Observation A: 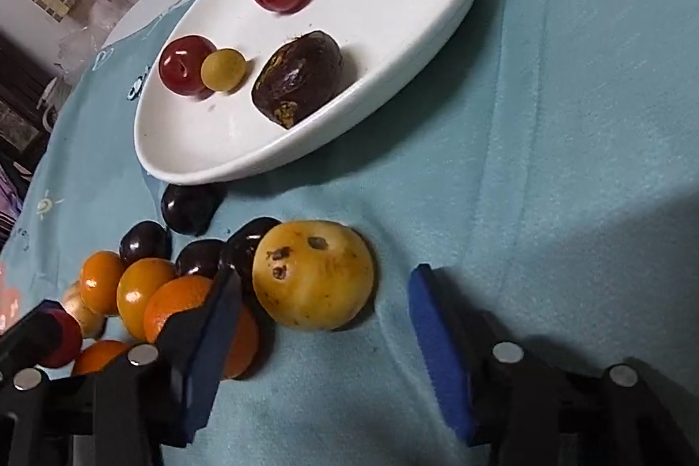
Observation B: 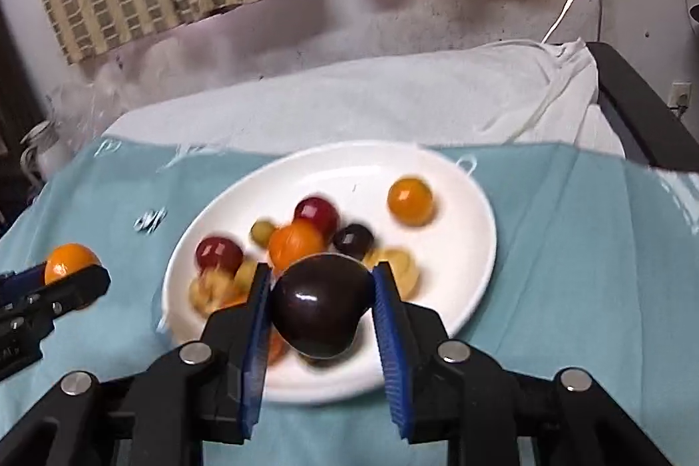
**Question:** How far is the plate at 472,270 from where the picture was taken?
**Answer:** 24.8 cm

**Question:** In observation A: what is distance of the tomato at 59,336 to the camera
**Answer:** 14.5 cm

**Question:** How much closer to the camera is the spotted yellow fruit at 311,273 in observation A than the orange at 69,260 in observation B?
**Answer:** 7.5 cm

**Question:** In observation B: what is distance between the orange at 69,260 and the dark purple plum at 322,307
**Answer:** 17.0 cm

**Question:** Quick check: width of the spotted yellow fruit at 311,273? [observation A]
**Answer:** 3.9 cm

